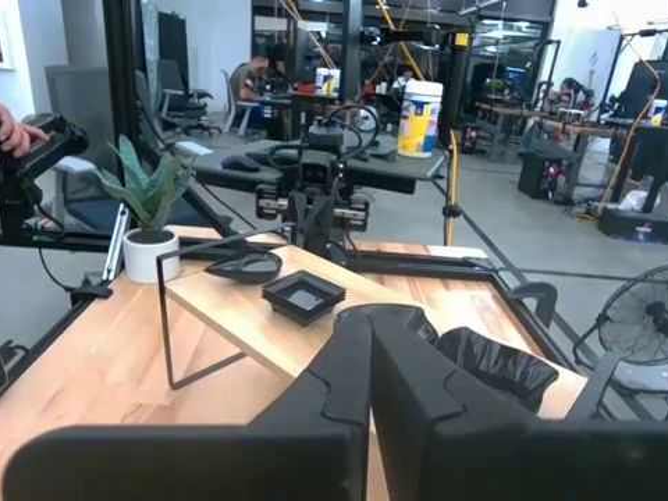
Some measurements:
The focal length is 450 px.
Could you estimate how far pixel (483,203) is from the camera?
roughly 448.2 cm
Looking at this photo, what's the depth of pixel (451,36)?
roughly 140.9 cm
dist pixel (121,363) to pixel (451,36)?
roughly 132.6 cm
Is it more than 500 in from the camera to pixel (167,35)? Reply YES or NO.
NO
